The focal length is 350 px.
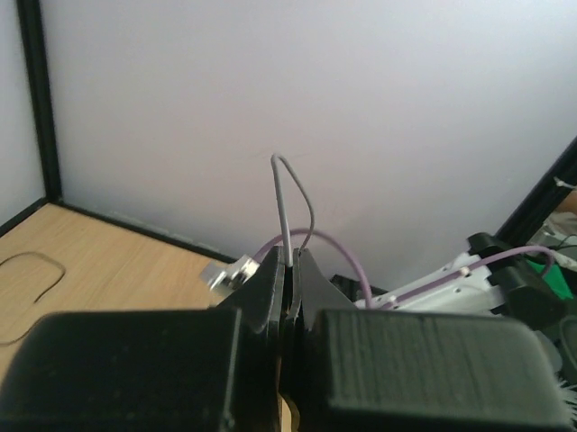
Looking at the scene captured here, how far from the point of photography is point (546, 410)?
29 millimetres

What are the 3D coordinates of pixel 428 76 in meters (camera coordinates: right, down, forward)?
(0.241, -0.231, 0.587)

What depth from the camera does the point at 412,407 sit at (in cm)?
2.9

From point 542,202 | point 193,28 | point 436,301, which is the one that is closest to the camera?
point 436,301

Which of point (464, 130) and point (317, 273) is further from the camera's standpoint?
point (464, 130)

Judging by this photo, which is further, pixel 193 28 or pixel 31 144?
pixel 31 144

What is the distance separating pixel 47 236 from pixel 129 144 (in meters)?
0.258

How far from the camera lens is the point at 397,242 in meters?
0.791

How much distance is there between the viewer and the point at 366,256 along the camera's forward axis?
830 mm

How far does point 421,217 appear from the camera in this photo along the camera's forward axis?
744 mm

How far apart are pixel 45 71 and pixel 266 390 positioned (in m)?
0.856

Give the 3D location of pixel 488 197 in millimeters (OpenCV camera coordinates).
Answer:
(403, -33, 693)

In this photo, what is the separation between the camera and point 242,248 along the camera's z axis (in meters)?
0.881

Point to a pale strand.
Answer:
(284,207)

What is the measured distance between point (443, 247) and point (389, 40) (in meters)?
0.452

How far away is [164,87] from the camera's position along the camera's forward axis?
2.230 feet

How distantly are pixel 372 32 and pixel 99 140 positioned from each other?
1.975 feet

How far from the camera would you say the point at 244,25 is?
1.943ft
